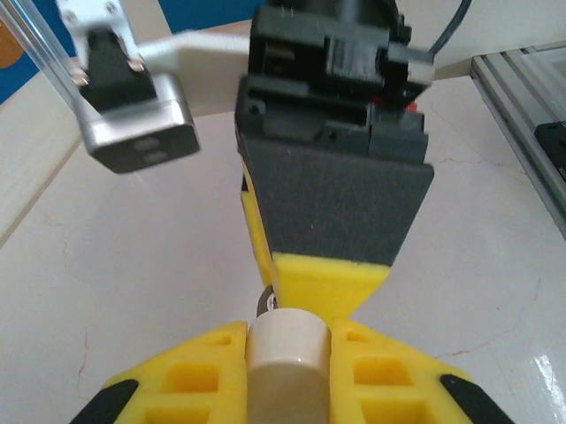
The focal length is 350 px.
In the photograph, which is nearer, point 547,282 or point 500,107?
point 547,282

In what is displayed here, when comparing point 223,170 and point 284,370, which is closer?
point 284,370

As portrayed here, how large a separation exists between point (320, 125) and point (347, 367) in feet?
0.245

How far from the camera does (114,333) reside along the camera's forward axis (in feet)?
1.195

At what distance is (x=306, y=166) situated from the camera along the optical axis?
101 millimetres

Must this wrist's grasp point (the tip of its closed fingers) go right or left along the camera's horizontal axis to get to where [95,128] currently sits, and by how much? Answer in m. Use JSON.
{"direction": "left", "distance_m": 0.071}

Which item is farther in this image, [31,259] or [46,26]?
[46,26]

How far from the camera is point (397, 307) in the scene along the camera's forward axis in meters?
0.318

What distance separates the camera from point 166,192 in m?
0.509

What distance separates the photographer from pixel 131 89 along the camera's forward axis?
123 mm

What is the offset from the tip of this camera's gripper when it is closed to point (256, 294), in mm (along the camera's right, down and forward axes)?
(-30, 51, 266)

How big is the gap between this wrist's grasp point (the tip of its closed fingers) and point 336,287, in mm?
21

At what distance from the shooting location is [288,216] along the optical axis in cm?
10.0

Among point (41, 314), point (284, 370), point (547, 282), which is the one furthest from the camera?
point (41, 314)

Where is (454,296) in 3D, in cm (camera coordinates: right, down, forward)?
(15.5, 7.7, 31.3)

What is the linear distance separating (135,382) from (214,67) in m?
0.110

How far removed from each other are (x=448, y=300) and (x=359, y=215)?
257 millimetres

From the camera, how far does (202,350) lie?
75 millimetres

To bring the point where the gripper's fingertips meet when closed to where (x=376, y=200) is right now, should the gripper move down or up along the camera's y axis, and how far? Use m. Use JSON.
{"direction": "up", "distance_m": 0.038}

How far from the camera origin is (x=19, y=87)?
576 mm

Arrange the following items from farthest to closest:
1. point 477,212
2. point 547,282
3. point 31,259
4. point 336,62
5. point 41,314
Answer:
point 31,259, point 41,314, point 477,212, point 547,282, point 336,62

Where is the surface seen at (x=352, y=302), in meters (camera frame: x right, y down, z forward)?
(0.021, 0.028, 0.108)

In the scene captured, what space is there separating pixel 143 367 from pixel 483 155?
0.456 meters

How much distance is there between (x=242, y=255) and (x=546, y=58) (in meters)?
0.544

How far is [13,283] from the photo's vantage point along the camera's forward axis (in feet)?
1.464

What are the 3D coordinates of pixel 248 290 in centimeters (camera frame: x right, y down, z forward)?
(-3.6, 8.3, 36.6)

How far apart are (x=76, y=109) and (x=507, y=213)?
1.278ft
